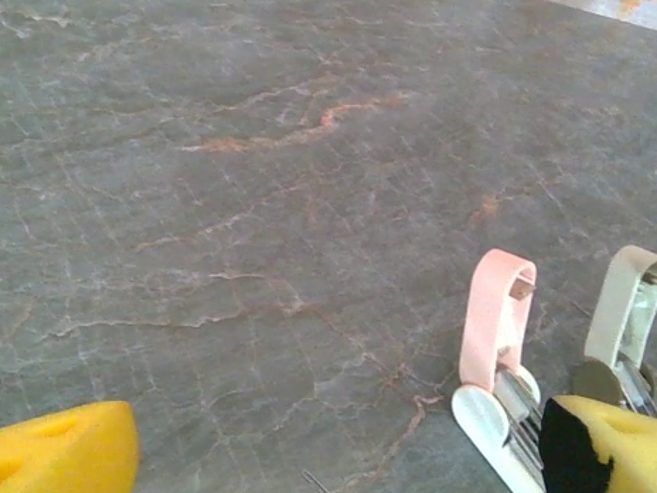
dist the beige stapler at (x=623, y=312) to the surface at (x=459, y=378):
3 in
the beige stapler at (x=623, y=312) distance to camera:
10 in
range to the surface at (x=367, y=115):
14 in
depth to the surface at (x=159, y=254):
9 in
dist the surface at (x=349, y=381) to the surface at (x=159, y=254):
4 in
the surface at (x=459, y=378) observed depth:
10 in
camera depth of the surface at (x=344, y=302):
10 in
